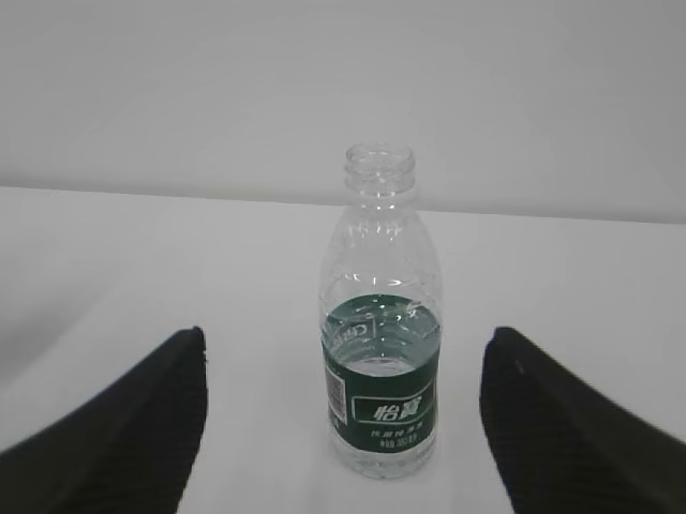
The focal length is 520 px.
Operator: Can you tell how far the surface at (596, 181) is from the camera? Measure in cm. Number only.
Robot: 51.9
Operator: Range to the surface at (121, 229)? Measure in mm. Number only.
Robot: 522
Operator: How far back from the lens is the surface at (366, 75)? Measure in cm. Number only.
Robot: 49.5
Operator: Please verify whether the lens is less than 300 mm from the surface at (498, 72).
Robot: no
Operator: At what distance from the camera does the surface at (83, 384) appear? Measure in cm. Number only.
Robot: 34.4
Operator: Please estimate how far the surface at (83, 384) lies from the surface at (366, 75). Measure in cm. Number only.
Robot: 34.7
